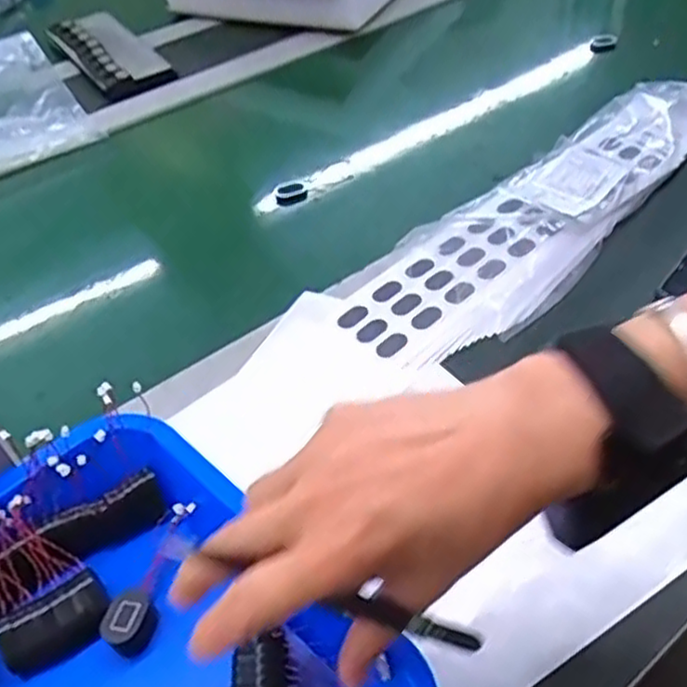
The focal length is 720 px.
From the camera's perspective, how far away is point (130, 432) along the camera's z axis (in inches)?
16.45

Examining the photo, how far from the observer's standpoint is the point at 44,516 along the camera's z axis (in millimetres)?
402

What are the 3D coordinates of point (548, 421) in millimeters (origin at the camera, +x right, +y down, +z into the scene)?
(76, 29, 260)

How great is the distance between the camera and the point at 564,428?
259 millimetres

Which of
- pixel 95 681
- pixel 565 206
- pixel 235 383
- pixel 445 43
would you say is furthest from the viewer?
pixel 445 43

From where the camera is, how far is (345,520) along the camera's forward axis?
264 millimetres

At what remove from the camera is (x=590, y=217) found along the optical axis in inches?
21.50

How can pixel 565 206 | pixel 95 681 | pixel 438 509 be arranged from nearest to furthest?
pixel 438 509 < pixel 95 681 < pixel 565 206

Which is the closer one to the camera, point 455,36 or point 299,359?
point 299,359

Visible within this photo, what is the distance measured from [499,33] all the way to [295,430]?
98.6cm

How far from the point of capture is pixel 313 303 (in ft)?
1.81

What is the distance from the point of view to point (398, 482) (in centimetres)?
26.6

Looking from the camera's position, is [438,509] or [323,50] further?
[323,50]

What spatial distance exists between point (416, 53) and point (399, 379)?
0.69 m

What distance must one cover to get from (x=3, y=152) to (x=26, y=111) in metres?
0.07

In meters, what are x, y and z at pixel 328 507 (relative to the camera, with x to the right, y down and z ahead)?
(-0.005, 0.061, 0.269)

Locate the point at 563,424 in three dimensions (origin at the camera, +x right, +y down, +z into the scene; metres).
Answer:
(0.081, 0.030, 0.259)

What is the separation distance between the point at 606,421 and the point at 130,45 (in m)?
0.78

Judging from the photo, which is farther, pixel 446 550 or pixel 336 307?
pixel 336 307

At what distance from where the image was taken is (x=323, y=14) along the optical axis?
0.88 meters

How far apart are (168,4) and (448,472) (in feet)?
2.86

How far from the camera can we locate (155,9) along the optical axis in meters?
0.96

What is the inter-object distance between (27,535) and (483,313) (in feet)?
1.03
